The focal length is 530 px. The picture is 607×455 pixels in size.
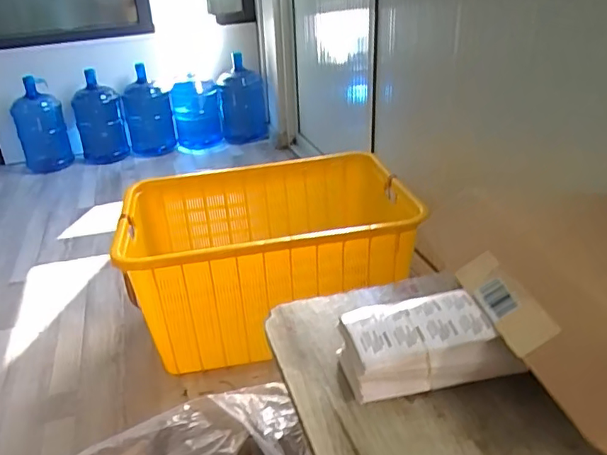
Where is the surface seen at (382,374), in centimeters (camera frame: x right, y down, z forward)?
(7.7, 14.6, 52.4)

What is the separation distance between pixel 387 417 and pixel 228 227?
4.143ft

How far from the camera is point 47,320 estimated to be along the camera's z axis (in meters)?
1.71

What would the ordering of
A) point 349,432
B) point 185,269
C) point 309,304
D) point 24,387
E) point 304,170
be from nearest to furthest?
1. point 349,432
2. point 309,304
3. point 185,269
4. point 24,387
5. point 304,170

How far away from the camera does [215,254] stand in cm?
118.9

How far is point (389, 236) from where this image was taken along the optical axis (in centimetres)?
126.6

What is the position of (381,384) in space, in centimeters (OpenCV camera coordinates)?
(7.8, 15.9, 53.6)

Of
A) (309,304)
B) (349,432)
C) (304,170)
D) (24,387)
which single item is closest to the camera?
(349,432)

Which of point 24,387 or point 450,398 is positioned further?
point 24,387

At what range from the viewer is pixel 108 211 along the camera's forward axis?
2.51 meters

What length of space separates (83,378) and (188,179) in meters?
0.65

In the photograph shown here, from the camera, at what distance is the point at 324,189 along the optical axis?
173.8 cm

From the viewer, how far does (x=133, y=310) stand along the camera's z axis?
1.70 meters

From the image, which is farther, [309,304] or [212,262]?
[212,262]

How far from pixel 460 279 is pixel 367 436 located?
21.0 centimetres

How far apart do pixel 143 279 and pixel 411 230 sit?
0.64 meters

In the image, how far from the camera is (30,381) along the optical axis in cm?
142.2

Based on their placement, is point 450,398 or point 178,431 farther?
point 178,431

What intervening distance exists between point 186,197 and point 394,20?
37.87 inches

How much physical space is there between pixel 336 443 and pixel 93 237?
1998 millimetres

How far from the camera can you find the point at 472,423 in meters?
0.54

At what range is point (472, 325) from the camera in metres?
0.55

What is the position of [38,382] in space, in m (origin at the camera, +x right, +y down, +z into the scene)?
(-0.740, 0.433, 1.417)
